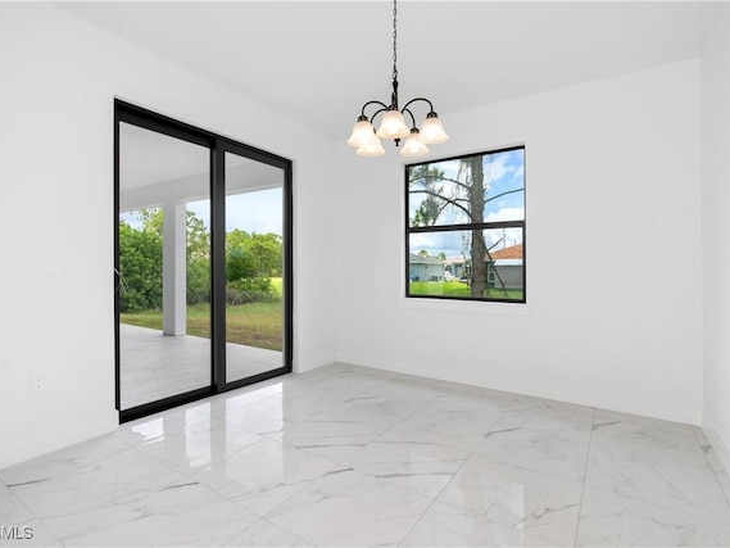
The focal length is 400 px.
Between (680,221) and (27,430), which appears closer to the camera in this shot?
(27,430)

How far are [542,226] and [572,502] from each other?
230 centimetres

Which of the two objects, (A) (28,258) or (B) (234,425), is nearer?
(A) (28,258)

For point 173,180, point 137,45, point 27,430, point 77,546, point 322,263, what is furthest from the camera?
point 322,263

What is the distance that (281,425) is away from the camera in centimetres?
284

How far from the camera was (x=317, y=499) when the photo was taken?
6.32ft

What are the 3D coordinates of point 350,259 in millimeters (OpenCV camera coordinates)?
(-171, -166, 4716)

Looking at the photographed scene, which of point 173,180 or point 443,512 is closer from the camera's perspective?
point 443,512

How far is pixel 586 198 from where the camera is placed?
11.0 ft

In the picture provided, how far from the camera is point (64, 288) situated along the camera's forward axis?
2.45 meters

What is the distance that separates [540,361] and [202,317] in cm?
304

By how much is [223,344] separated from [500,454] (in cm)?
243

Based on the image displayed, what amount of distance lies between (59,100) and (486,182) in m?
3.49

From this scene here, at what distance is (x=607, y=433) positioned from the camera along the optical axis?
2786mm

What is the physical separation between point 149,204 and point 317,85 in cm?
173

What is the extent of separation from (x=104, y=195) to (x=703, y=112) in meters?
4.20

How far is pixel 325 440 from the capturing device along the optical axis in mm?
2593

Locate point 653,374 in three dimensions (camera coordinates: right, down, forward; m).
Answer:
(2.20, 0.76, 3.12)

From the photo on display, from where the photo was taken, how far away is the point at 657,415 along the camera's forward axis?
3.09 metres

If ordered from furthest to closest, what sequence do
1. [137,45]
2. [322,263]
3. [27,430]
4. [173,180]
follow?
[322,263] > [173,180] > [137,45] > [27,430]

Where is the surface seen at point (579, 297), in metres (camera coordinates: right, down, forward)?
(1.79, 0.19, 3.42)

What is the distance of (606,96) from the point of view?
328 cm

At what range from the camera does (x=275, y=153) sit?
4034 mm
